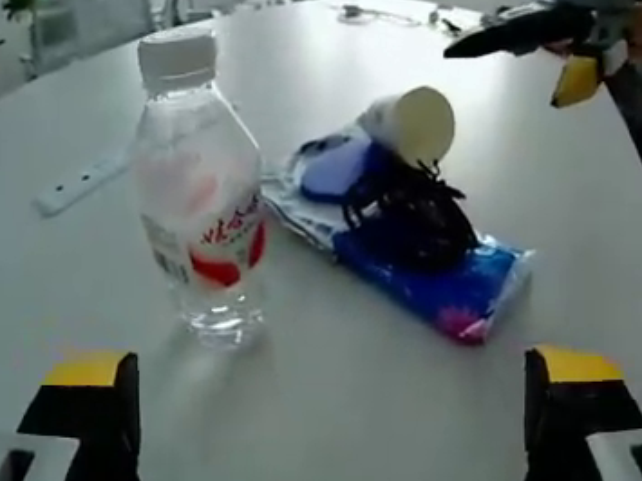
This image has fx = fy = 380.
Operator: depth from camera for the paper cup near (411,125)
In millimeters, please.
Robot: Roughly 311 millimeters.
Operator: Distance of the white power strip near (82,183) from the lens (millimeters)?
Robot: Roughly 349 millimeters.
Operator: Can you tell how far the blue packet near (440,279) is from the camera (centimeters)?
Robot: Roughly 25.4 centimeters.
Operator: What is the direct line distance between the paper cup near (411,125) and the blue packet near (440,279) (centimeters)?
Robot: Roughly 13.7 centimeters.
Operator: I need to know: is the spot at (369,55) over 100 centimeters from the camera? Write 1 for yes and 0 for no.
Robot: 0
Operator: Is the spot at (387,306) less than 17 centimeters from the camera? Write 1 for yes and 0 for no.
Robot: 0
